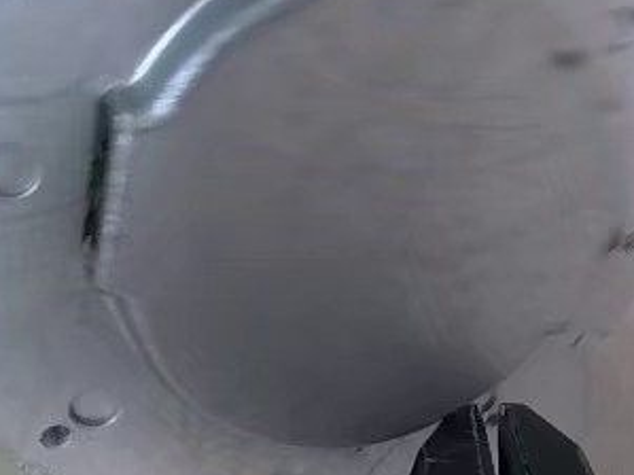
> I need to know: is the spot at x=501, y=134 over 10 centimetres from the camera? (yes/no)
No
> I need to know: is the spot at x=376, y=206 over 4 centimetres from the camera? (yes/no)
Yes
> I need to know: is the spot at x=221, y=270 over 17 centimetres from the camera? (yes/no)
No
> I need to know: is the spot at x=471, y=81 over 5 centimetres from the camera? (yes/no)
Yes
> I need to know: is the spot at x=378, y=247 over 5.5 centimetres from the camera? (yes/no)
Yes
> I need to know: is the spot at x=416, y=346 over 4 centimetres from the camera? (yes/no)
Yes
